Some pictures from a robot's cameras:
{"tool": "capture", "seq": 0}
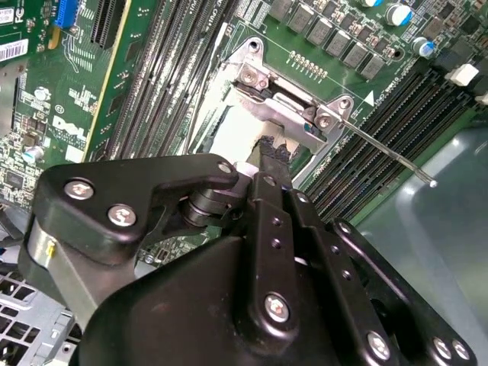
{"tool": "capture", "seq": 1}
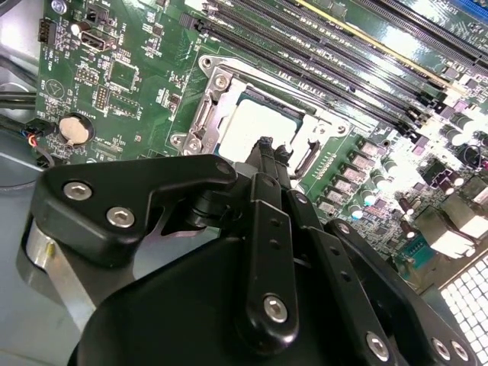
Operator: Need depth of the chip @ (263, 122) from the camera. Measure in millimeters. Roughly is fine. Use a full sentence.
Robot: From the lens, the chip @ (263, 122) is about 188 mm away.
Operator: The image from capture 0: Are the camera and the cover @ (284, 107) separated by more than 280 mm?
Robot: No
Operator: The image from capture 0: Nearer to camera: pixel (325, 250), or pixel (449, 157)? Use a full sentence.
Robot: Of pixel (449, 157) and pixel (325, 250), the one nearer the lens is pixel (325, 250).
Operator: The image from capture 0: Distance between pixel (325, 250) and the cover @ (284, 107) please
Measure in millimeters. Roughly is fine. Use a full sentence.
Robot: The cover @ (284, 107) lies at a distance from pixel (325, 250) of about 84 mm.
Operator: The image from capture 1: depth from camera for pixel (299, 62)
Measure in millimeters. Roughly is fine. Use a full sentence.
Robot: In camera coordinates, pixel (299, 62) has a depth of 174 mm.
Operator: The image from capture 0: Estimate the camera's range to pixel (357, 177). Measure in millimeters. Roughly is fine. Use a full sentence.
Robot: Along the camera's viewing axis, pixel (357, 177) is 183 mm out.
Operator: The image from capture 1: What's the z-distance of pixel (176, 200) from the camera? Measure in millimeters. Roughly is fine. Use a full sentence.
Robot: The camera's distance to pixel (176, 200) comes out to 97 mm.
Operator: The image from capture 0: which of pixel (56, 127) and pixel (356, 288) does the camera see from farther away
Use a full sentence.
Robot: Of the two, pixel (56, 127) and pixel (356, 288), the farther is pixel (56, 127).
